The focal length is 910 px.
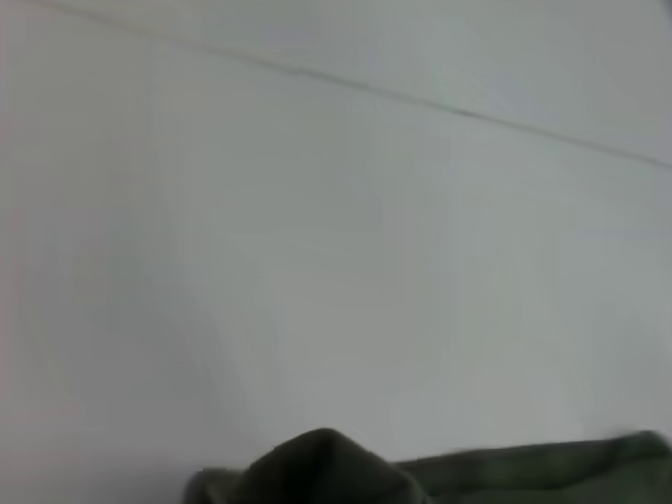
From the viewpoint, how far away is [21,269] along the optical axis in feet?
1.138

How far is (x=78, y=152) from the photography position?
394 mm

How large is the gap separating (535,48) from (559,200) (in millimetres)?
165

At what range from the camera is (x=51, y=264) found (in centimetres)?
35.7

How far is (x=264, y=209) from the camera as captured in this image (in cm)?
45.1

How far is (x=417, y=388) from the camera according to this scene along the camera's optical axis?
45.6 cm

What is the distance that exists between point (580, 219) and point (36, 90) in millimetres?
401

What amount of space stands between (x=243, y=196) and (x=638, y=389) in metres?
0.299

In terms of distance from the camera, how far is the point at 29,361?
0.330m

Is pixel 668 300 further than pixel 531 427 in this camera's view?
Yes

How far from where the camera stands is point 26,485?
30.6 cm

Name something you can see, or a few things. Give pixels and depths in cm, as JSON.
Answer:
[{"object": "tabletop", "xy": [268, 64], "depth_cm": 51.5}]

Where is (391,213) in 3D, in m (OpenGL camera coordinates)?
(0.031, 0.021, -0.517)

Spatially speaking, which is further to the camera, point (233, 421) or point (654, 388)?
point (654, 388)

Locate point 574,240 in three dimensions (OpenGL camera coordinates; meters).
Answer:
(0.163, 0.007, -0.636)

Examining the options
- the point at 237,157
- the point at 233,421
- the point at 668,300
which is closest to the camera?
the point at 233,421

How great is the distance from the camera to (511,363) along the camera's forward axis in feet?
1.695

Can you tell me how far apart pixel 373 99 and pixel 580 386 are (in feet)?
0.702
